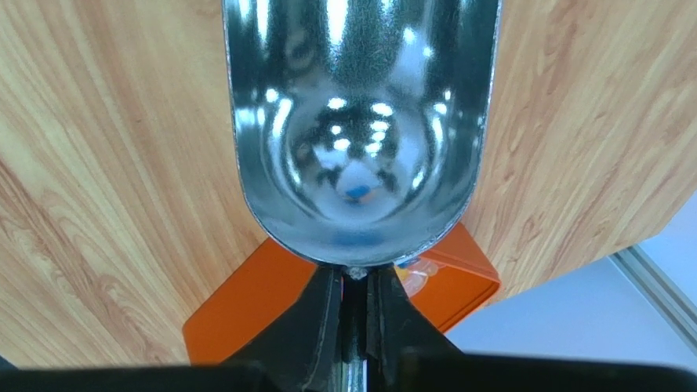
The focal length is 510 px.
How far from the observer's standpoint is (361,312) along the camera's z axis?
109 millimetres

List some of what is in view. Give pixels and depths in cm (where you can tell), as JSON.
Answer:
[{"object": "orange tray", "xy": [245, 311], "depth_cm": 32.3}, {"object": "metal scoop", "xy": [363, 107]}]

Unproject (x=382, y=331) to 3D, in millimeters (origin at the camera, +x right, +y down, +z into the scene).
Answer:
(6, 24, 88)

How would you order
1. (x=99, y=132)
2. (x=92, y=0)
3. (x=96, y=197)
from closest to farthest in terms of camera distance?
(x=92, y=0) < (x=99, y=132) < (x=96, y=197)

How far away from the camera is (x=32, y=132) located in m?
0.21

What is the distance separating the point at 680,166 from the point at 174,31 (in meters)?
0.54

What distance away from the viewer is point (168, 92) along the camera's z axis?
0.725 feet

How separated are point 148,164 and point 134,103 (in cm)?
3.6

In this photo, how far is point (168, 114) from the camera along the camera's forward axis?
0.23 m

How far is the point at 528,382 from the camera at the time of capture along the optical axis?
3.2 cm

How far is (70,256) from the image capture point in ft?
0.88

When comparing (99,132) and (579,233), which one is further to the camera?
(579,233)

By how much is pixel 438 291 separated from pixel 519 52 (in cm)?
22.5

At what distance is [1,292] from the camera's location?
0.27 meters

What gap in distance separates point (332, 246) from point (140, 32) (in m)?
0.14

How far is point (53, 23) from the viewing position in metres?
0.18

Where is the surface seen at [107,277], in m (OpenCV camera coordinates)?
(-0.140, 0.047, 0.291)

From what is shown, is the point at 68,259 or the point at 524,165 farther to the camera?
the point at 524,165
